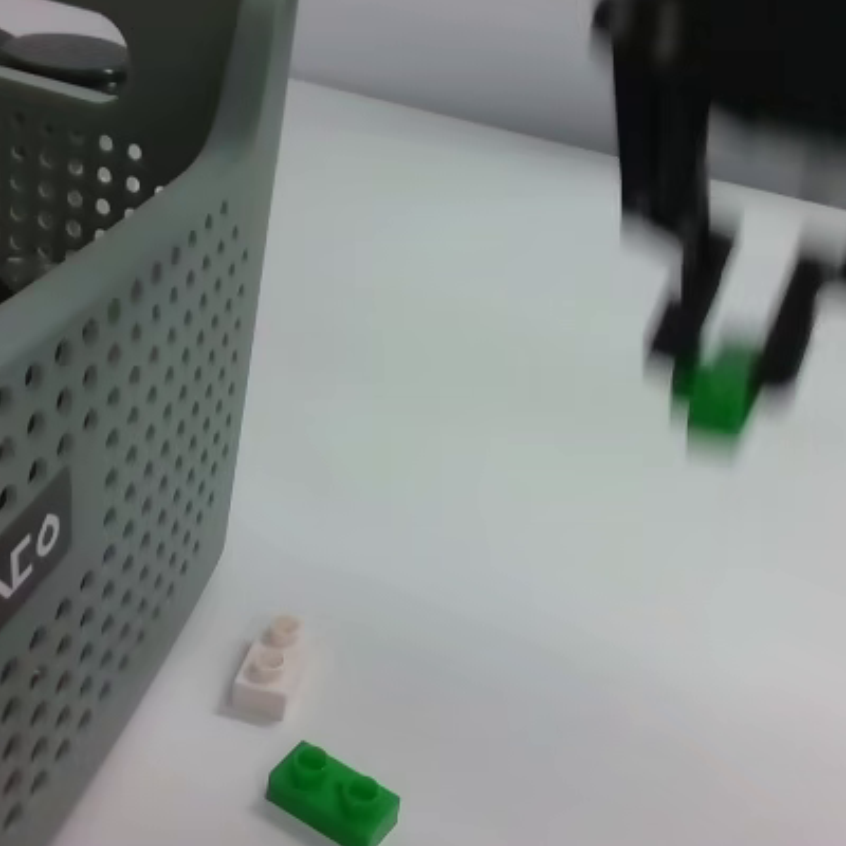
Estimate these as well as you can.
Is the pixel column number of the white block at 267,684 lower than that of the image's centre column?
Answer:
Yes.
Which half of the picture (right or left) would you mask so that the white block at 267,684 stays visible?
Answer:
Right.
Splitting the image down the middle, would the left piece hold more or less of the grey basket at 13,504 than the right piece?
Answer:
More.
